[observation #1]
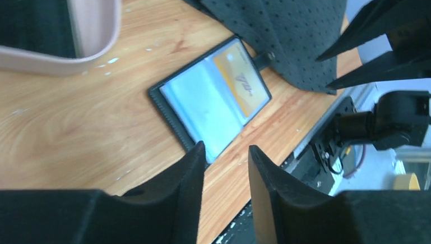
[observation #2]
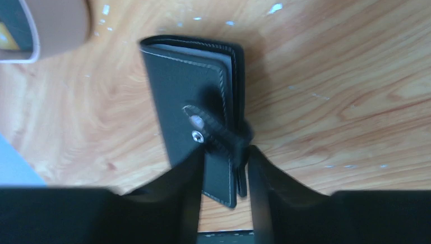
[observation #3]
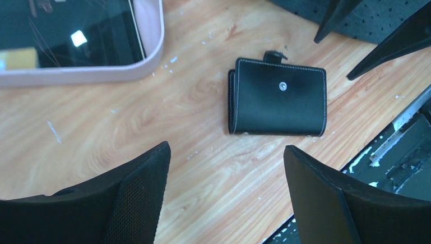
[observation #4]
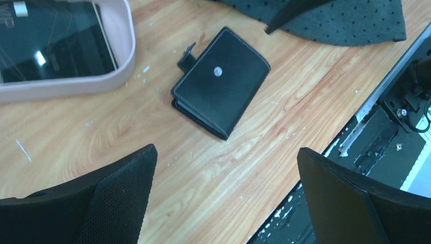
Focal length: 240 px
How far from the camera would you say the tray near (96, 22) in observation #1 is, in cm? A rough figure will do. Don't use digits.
twenty-two centimetres
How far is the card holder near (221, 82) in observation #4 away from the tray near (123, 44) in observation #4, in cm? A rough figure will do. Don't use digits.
eleven centimetres
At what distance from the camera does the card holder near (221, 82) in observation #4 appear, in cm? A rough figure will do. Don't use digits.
twenty-six centimetres
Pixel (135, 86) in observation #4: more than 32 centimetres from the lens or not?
no
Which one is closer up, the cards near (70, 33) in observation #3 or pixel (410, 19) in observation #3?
pixel (410, 19) in observation #3
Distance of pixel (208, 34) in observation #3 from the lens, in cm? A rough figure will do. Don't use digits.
twenty-seven centimetres
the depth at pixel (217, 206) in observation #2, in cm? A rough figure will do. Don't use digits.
twenty-three centimetres
